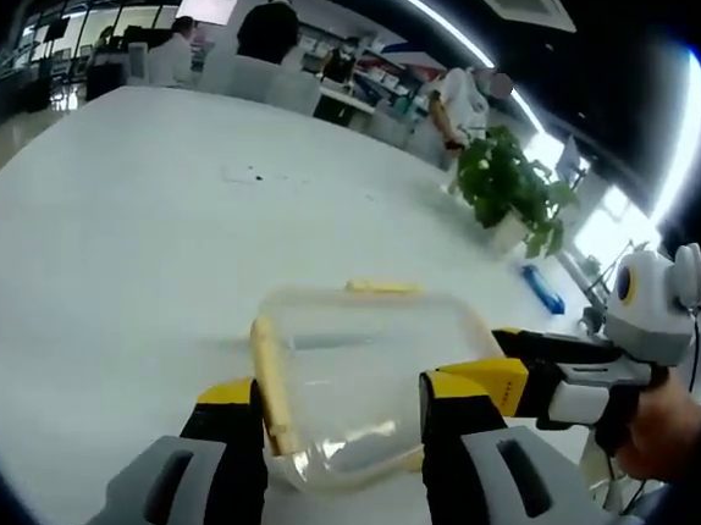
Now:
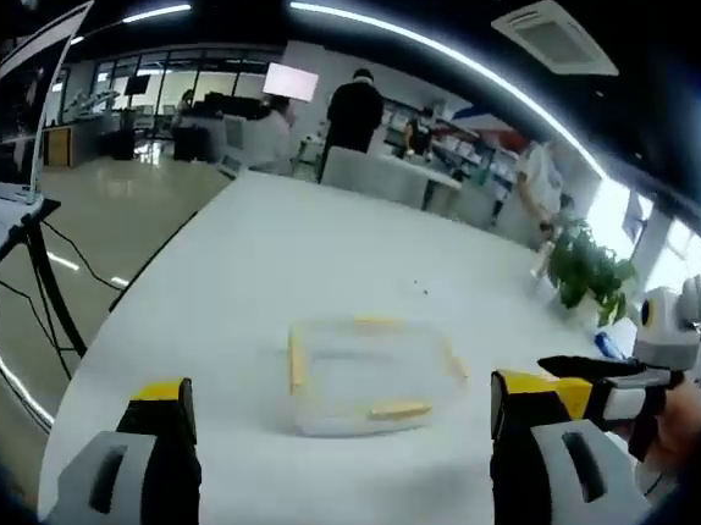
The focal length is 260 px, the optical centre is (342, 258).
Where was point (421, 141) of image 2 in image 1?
[342, 68]
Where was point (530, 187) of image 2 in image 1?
[446, 108]
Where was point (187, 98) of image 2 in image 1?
[105, 35]
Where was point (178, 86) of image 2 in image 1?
[99, 24]
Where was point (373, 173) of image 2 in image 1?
[255, 76]
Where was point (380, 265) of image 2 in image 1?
[210, 152]
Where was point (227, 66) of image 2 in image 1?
[153, 0]
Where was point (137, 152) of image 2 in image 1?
[52, 100]
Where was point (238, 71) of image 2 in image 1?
[162, 4]
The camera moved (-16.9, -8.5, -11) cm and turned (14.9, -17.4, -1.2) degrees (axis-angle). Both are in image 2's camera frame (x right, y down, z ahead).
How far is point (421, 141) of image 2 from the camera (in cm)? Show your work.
Same point in image 1: (342, 68)
Lens distortion: too large to triangulate
Depth ≈ 370.8 cm
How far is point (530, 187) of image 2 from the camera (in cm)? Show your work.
Same point in image 1: (446, 108)
Lens distortion: too large to triangulate
Depth ≈ 114.4 cm
